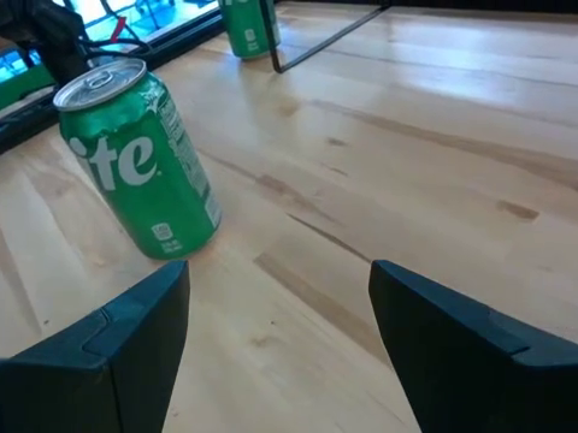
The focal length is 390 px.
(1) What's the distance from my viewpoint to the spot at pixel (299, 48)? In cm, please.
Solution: About 49.3 cm from the camera.
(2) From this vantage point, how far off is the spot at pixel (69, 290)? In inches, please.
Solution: About 10.6 in.
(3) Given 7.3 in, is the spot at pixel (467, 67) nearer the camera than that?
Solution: nope
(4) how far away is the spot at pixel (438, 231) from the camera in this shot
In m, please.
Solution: Depth: 0.243 m.
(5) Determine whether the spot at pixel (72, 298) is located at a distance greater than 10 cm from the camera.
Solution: yep
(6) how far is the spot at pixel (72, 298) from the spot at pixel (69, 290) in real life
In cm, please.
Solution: Roughly 1.0 cm in a straight line.
